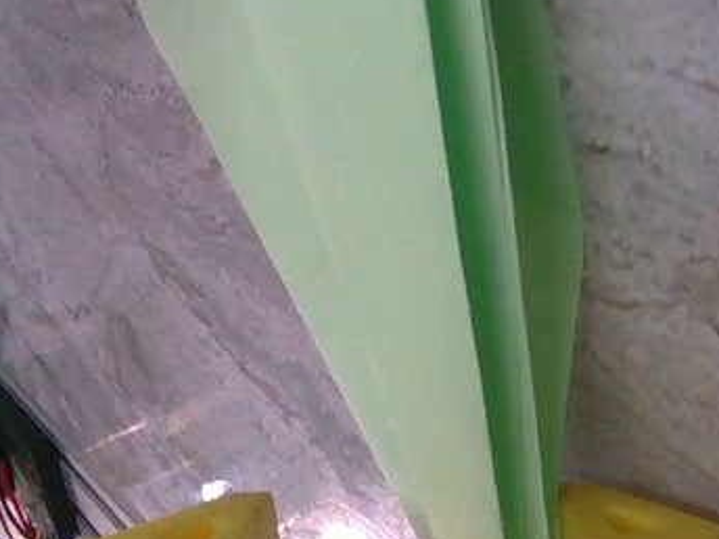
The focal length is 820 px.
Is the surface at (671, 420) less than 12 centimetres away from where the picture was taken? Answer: yes
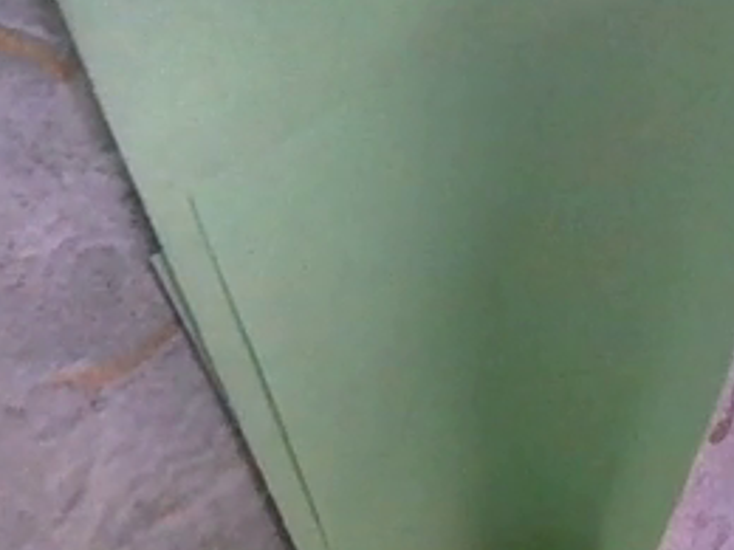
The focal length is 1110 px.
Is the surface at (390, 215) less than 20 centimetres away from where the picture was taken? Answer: yes
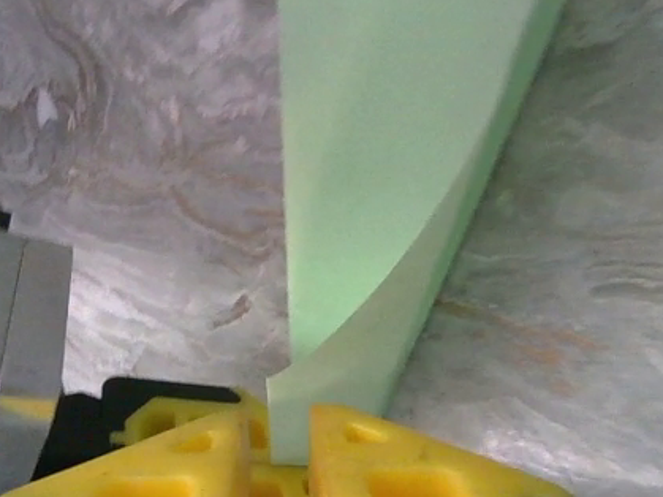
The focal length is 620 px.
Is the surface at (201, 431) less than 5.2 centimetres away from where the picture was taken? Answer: no
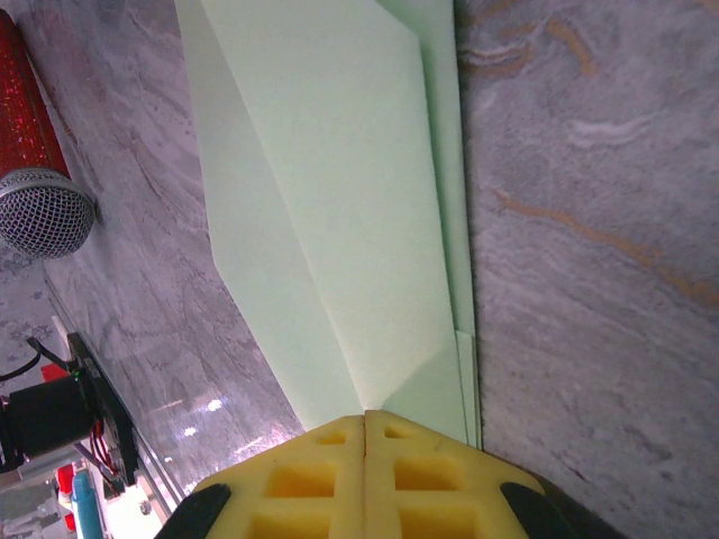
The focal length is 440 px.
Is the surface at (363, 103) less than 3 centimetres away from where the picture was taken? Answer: no
